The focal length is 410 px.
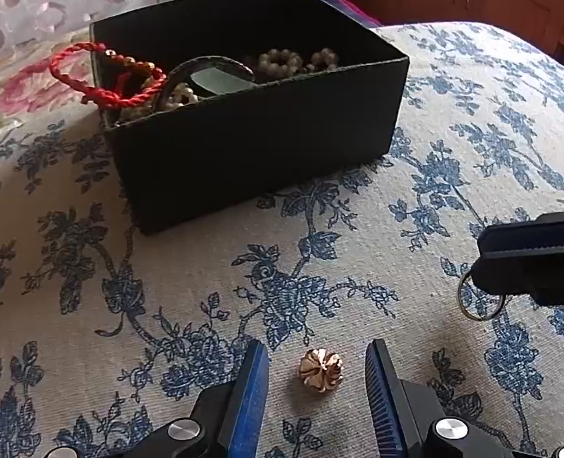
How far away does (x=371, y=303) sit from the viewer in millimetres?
149

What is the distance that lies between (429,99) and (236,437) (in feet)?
0.76

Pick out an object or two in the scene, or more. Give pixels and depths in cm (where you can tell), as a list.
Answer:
- black box [253, 143]: 15.8 cm
- red cord bracelet [79, 73]
- blue-flowered cloth [53, 330]: 14.0 cm

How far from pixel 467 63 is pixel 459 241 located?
0.19m

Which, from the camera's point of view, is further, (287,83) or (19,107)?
(19,107)

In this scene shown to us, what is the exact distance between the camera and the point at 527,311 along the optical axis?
14.4 cm

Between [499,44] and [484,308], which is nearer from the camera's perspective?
[484,308]

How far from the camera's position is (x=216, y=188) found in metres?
0.17

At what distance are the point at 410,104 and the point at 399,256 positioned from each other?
120 mm

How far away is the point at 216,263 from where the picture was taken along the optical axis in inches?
6.35

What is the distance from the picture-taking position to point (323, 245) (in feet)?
0.55

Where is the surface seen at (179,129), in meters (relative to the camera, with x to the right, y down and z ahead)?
(-0.036, -0.035, 0.138)

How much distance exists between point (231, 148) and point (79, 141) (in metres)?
0.12

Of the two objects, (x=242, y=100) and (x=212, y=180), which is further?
(x=212, y=180)

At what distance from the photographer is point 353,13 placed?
1.05 m

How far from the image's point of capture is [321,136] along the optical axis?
0.564ft

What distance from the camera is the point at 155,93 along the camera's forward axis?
172mm

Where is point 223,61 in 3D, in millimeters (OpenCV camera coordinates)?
(-27, -75, 171)
